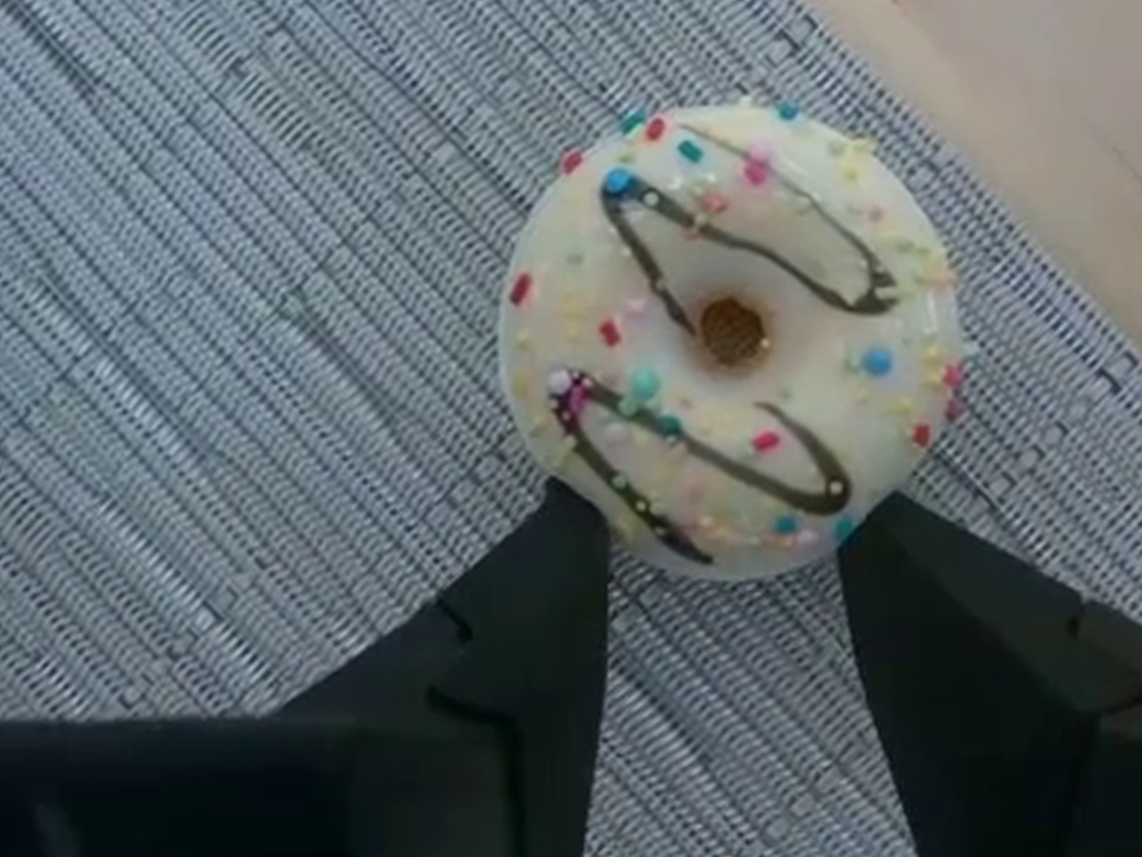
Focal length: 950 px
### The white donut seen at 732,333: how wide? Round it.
Approximately 5 centimeters

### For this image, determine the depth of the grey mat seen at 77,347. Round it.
Approximately 12 centimeters

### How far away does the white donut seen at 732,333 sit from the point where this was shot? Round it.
Approximately 10 centimeters

